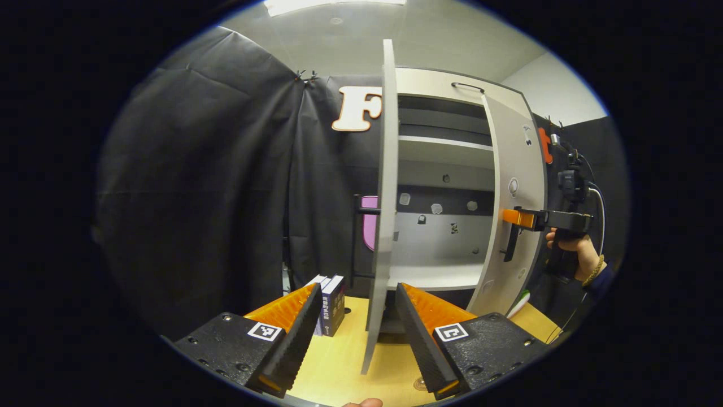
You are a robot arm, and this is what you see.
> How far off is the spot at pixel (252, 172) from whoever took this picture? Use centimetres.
54.1
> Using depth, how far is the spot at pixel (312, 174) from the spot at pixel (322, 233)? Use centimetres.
30.6
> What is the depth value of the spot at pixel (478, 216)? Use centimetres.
63.7
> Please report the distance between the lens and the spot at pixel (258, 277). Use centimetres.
62.6
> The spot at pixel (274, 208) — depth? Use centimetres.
66.4
